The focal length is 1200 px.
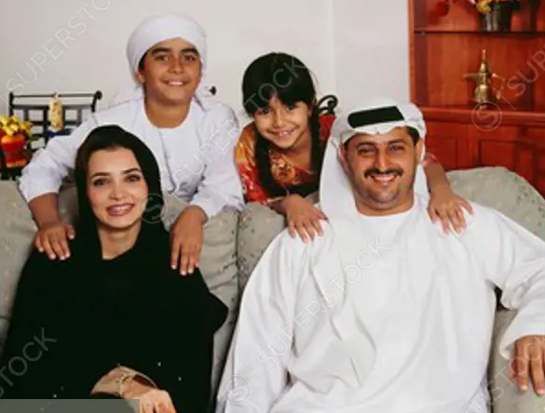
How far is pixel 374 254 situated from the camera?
9.37ft

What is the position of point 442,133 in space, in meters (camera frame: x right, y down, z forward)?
(0.87, -0.37, 6.11)

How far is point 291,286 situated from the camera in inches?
114

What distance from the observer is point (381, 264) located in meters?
2.84

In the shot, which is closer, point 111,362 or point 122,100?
point 111,362

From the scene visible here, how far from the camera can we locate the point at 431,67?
6307mm

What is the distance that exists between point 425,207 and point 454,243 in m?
0.13

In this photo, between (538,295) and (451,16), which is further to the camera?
(451,16)

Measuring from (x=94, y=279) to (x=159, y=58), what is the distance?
0.70 meters

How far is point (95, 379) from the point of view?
274cm

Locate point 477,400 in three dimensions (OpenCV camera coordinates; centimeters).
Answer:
(47, 45, 274)

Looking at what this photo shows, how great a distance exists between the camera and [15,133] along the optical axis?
550 cm

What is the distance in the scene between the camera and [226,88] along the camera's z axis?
690cm

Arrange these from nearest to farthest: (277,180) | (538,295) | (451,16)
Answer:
(538,295), (277,180), (451,16)

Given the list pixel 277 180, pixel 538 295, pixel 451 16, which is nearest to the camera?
pixel 538 295

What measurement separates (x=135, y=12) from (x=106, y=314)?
14.1 feet

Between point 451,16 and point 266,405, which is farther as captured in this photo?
point 451,16

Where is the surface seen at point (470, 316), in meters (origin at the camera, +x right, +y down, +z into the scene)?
(0.47, 0.26, 2.81)

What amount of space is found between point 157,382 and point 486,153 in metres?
3.49

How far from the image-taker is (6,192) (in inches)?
127

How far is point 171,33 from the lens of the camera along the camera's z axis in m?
3.23

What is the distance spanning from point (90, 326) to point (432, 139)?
3.62 m

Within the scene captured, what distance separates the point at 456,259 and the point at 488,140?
10.2 feet
